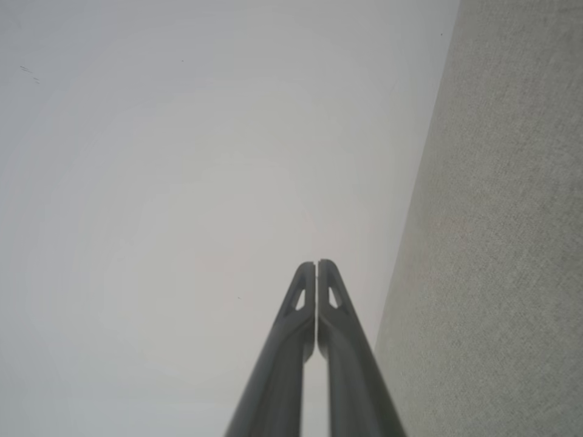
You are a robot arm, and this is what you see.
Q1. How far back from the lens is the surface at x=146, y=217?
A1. 572 millimetres.

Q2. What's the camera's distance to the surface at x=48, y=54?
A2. 447 millimetres.

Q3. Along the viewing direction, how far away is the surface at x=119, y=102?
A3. 482 millimetres.

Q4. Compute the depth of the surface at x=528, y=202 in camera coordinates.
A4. 173 millimetres.

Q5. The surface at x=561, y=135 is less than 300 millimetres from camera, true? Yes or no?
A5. Yes.

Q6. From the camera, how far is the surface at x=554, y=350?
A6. 151 millimetres.

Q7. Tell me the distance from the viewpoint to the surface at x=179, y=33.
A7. 443 millimetres.

